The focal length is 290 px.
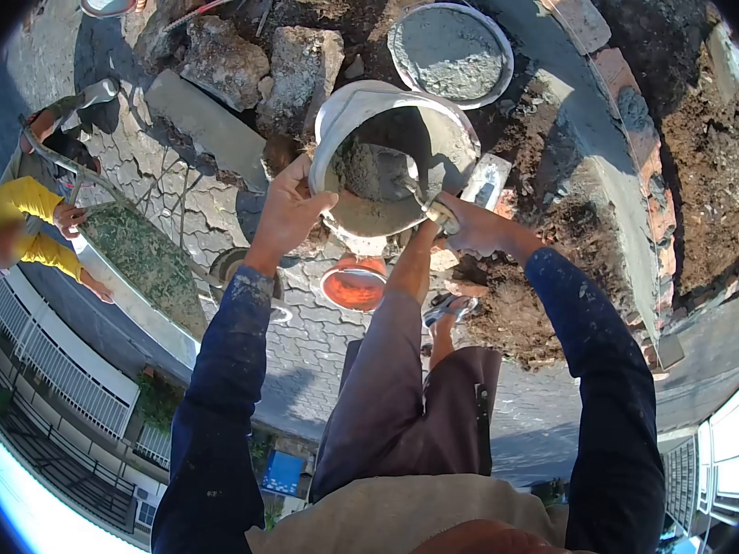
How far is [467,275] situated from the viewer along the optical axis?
1.037 metres

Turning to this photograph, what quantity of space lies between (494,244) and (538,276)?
79 mm

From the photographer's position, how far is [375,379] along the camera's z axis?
48.5 cm

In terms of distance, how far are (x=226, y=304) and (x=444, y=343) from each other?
0.831 metres

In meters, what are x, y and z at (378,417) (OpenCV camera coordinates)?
(0.014, 0.243, 0.449)

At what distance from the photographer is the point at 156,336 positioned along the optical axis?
938mm

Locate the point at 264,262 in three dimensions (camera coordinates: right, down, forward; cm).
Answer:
(-11.9, -1.6, 30.5)

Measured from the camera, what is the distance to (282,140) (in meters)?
0.631

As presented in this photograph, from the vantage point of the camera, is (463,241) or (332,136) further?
(463,241)

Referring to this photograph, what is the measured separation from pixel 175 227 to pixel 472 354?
54.00 inches

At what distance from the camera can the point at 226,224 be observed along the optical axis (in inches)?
44.12

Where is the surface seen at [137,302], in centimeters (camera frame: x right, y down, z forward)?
(-101.6, 10.8, 93.4)

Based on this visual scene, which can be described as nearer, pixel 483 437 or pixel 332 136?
pixel 332 136

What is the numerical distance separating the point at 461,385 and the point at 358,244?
1.451 ft

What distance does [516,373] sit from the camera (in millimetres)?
1525

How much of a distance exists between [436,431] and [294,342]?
1.407 metres

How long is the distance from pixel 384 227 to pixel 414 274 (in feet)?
0.702

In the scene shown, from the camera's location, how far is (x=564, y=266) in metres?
0.301

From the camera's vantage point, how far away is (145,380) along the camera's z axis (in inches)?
165.45

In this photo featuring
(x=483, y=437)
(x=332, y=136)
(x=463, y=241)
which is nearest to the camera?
(x=332, y=136)

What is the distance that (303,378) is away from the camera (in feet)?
7.342

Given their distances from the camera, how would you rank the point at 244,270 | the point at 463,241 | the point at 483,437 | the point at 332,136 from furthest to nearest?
1. the point at 483,437
2. the point at 463,241
3. the point at 244,270
4. the point at 332,136

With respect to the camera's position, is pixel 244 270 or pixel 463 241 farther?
pixel 463 241
